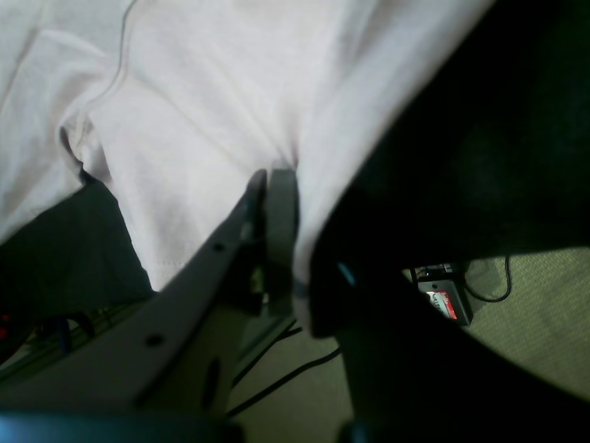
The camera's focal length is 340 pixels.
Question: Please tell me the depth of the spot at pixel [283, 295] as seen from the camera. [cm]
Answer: About 9.4 centimeters

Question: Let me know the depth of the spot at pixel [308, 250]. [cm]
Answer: About 9.3 centimeters

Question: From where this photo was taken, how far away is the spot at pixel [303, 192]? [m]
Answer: About 0.102 meters

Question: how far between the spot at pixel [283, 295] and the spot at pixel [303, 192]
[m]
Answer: About 0.031 meters

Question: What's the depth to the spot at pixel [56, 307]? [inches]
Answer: About 15.0 inches

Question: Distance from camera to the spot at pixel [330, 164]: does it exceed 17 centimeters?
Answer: No

